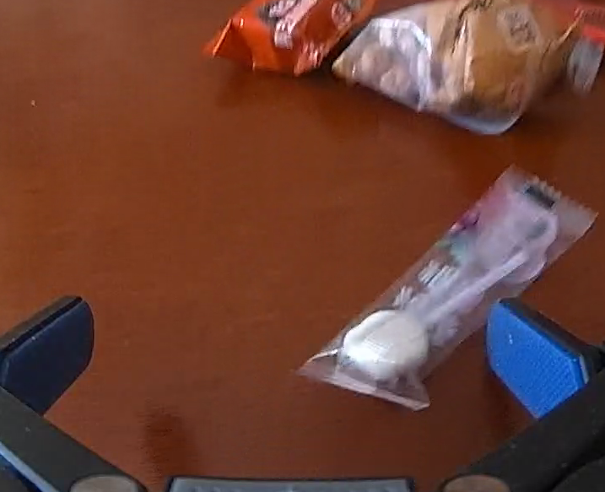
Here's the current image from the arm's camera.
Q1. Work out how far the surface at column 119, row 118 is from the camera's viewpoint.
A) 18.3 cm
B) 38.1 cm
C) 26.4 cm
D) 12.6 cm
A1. C)

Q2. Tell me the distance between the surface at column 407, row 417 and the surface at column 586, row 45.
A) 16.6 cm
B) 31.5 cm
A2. A)

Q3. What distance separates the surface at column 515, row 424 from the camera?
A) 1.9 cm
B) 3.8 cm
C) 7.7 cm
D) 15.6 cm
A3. D)

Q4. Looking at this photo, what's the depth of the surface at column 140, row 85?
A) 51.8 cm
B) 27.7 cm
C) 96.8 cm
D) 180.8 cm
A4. B)

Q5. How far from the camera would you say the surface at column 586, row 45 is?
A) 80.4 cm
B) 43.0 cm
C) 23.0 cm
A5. C)

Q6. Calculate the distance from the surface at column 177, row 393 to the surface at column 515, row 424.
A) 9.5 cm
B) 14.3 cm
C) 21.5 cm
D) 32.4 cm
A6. A)

